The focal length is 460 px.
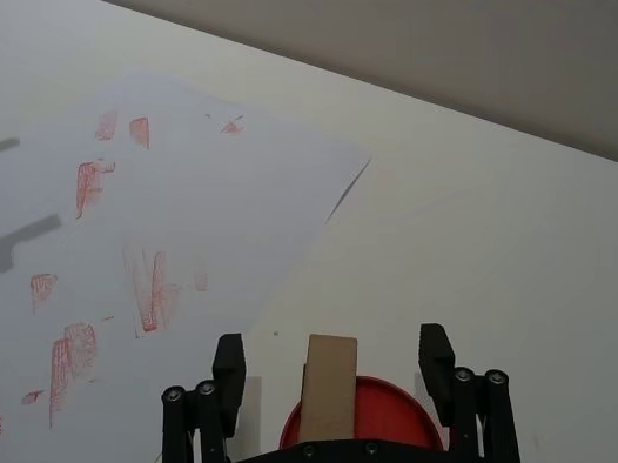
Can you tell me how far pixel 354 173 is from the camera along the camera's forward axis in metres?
0.286

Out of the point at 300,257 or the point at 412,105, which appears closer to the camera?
the point at 300,257

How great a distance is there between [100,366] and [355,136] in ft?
0.658

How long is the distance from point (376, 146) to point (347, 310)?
122 millimetres

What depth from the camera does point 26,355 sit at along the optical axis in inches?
8.56

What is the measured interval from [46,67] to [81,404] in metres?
0.277

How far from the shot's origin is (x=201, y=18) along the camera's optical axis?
16.08 inches

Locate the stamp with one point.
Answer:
[329, 387]

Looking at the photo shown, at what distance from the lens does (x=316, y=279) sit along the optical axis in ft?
0.788

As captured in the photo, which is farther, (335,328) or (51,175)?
(51,175)

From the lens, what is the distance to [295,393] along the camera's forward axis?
0.204m

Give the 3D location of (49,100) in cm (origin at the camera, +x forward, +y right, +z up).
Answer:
(33.4, -18.6, 9.4)

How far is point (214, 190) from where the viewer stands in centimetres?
27.8

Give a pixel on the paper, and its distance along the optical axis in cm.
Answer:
(121, 201), 27.4 cm

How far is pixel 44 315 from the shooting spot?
23.0 centimetres

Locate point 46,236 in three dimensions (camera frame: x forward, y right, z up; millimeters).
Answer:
(259, -145, -3)

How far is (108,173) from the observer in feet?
0.945

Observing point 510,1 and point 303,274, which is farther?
point 510,1

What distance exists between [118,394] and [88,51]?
0.291 meters
